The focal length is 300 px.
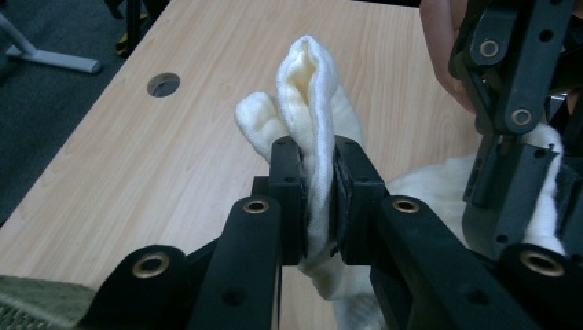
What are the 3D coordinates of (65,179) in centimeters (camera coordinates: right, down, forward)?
(-28.5, 1.8, 37.3)

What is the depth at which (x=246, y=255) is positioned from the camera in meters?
0.060

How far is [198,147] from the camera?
15.00 inches

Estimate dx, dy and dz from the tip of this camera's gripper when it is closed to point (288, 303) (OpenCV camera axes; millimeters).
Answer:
(-13, 132, 177)

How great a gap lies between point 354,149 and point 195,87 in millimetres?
382

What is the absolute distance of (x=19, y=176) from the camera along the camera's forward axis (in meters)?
1.144

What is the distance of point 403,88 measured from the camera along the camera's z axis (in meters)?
0.407

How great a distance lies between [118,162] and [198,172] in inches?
4.28

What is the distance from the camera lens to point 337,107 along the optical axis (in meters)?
0.137

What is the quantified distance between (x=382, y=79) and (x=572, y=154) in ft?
1.131

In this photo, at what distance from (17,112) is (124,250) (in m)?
1.457

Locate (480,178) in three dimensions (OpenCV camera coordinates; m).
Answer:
(0.061, 0.004, 0.096)

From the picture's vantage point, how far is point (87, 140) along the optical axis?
0.399 meters

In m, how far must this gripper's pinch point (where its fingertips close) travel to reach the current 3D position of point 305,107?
0.024

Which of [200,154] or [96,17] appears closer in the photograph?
[200,154]

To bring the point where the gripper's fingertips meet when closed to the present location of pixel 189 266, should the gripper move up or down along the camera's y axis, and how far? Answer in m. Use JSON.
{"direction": "down", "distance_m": 0.020}

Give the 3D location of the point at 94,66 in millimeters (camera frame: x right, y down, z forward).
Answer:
(-899, -449, 1349)

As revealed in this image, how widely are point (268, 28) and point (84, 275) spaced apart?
1.385 ft

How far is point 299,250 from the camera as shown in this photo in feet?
0.290

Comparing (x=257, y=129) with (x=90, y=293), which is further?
(x=90, y=293)

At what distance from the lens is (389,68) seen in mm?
427

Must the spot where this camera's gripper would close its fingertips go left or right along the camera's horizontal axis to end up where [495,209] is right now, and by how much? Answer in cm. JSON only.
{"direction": "right", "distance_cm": 5.4}

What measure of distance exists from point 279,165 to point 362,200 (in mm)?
27

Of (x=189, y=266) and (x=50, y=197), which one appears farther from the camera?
(x=50, y=197)

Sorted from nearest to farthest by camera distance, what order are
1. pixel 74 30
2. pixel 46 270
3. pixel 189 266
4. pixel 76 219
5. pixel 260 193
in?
pixel 189 266 → pixel 260 193 → pixel 46 270 → pixel 76 219 → pixel 74 30

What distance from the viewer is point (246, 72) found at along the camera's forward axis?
439mm

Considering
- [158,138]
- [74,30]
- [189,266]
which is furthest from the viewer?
[74,30]
